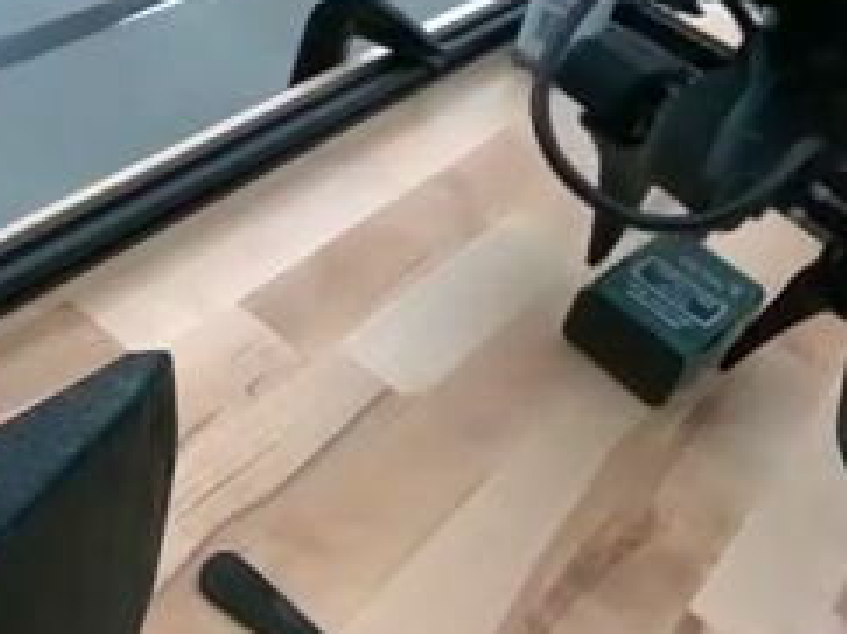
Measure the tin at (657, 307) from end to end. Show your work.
Physical span ~ 6.0 cm
Edges: (610, 270), (717, 355)
Span in pixels = sqrt((717 - 610)**2 + (355 - 270)**2) = 137 px
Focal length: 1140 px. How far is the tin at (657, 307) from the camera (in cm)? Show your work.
Distance from the camera = focal length * physical span / span in pixels = 1140 * 6.0 / 137 = 49.9 cm
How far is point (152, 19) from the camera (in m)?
2.235
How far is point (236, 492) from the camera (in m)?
0.415
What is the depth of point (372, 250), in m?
0.536
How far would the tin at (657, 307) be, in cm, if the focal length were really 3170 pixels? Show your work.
Distance from the camera = focal length * physical span / span in pixels = 3170 * 6.0 / 137 = 138.8 cm
